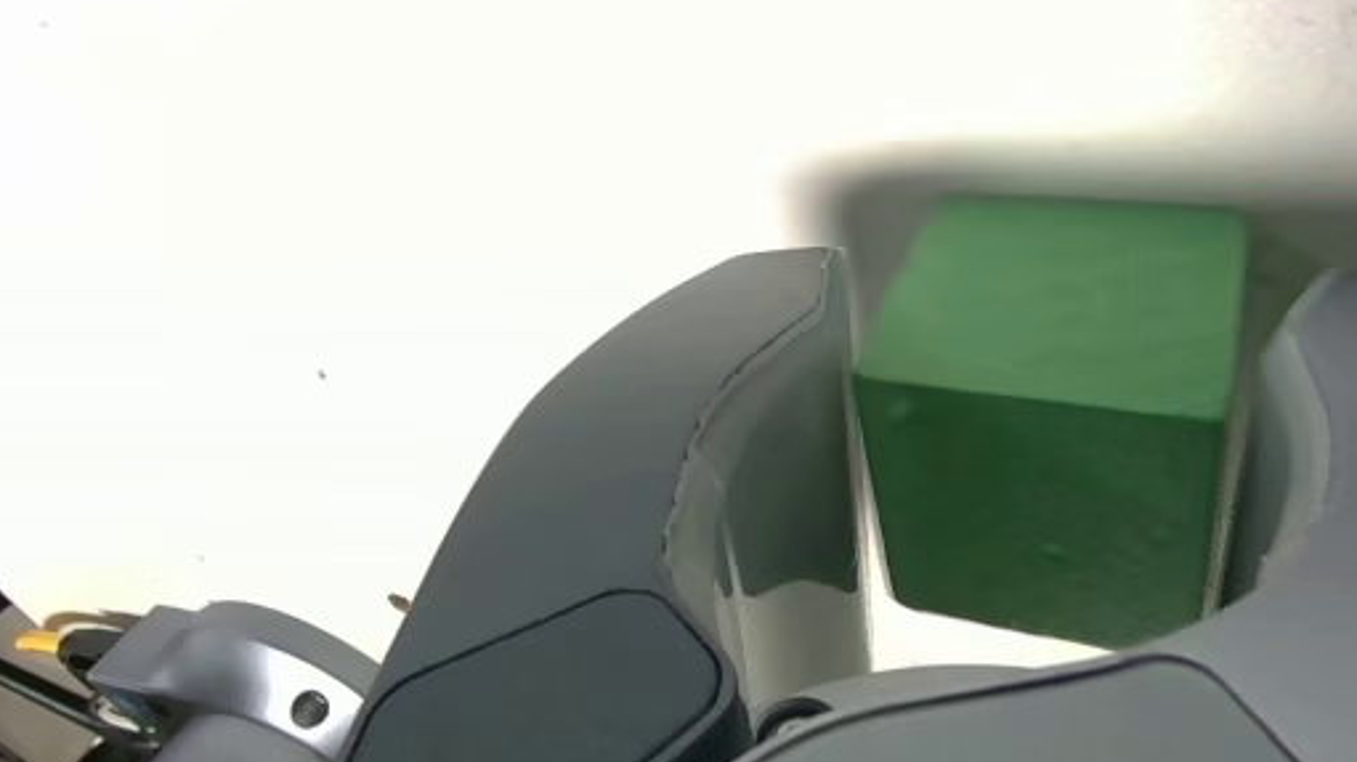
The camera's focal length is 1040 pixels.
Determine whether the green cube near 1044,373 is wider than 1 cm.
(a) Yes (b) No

a

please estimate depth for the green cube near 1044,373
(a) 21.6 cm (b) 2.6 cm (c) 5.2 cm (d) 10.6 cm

d

